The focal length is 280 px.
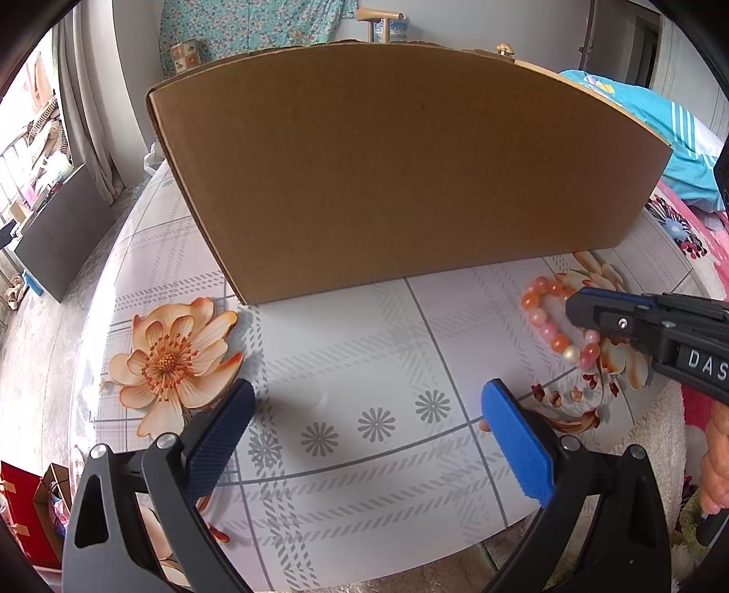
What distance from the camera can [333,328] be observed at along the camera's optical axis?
0.433 ft

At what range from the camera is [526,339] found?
12.7 centimetres

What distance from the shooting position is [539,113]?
7.1 centimetres

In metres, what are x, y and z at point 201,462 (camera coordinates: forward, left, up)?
(0.063, 0.048, -0.045)

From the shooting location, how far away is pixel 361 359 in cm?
12.3

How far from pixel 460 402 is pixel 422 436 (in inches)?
0.90

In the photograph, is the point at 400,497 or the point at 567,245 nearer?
the point at 400,497

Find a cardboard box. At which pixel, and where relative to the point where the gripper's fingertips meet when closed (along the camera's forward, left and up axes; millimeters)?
(401,173), offset (-39, -13, 82)

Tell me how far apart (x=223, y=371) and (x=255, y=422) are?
30 millimetres

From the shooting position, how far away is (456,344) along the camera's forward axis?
0.127 meters

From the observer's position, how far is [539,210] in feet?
0.391

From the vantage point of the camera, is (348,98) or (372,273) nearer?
(348,98)

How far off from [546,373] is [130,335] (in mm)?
231

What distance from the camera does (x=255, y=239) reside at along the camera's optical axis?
0.103 m

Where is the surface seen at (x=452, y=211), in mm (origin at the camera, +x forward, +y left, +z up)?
(112, -37, 41)

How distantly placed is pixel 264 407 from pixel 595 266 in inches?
9.17

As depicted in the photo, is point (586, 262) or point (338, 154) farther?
point (586, 262)

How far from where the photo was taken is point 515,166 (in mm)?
93

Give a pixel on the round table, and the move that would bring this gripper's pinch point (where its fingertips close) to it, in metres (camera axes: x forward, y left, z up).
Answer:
(346,346), offset (-0.004, 0.009, 0.017)
